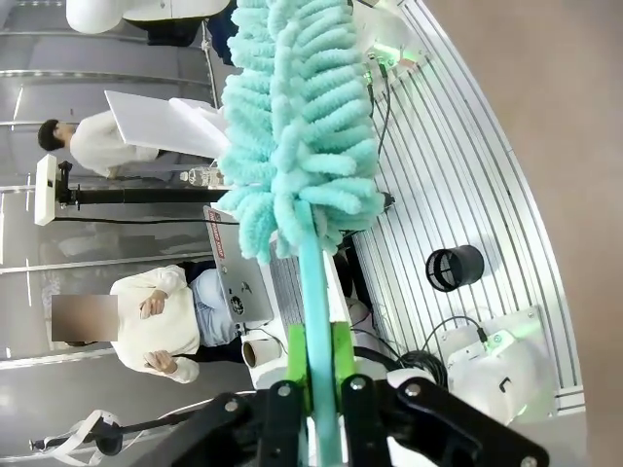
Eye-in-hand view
[request] Work out how far pixel (330,25) is from the camera's viewpoint. Give it in cm. Just the number.
[reply] 15.0
[request] Which one is farther, camera-wise: pixel (324,413) or pixel (239,152)?
[reply] pixel (239,152)
[request] Estimate, in the real 3D scene, the distance from pixel (176,340) to pixel (476,291). Give it in cm. Just the number.
[reply] 128.9
[request] Is the distance from the camera to pixel (112,408) smaller than the distance from the camera to pixel (176,340)?
[reply] no
[request] is pixel (398,257) more distant from the lens than pixel (476,291)
[reply] yes
